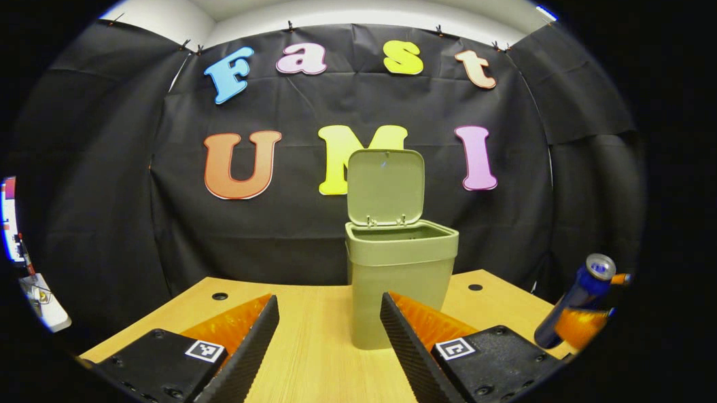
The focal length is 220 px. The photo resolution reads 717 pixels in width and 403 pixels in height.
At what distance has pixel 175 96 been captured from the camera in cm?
62.5

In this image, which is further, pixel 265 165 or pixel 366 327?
pixel 265 165

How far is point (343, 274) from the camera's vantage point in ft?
2.57

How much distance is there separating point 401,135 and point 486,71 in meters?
0.62

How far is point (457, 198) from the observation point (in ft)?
2.67

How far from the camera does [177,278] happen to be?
64.3 cm

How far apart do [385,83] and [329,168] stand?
1.713 feet

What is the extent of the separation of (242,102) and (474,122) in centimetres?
98.2

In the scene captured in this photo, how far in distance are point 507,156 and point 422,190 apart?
56.5 centimetres

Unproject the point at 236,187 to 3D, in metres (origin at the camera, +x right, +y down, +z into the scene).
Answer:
(-0.454, -0.064, 0.723)

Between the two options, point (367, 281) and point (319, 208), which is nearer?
point (367, 281)

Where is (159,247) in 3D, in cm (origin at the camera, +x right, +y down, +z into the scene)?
(-82.1, 21.3, 60.1)

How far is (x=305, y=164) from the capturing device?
0.80 m

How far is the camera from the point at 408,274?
34.6 centimetres

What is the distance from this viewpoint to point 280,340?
0.38 meters

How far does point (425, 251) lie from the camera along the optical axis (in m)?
0.34

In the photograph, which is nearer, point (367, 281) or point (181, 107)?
point (367, 281)

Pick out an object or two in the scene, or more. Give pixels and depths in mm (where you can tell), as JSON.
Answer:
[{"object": "green bin", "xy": [399, 277], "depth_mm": 346}, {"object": "can", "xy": [573, 298]}, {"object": "wooden table", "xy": [315, 365], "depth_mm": 304}]
